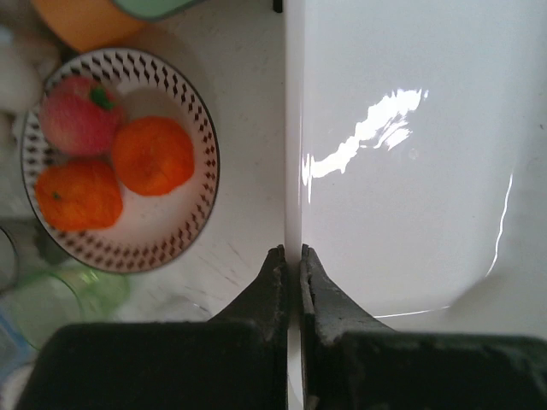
depth of pixel 276,24
A rough figure will do.

Depth: 29 centimetres.

depth of pixel 457,290
A rough figure will do.

Depth: 24 centimetres.

depth of pixel 45,250
A rough figure will do.

Depth: 31 centimetres.

depth of pixel 47,65
A rough figure will do.

Depth: 30 centimetres.

depth of pixel 496,86
A rough figure will do.

Depth: 21 centimetres.

depth of pixel 214,120
A rough figure will do.

Depth: 31 centimetres.

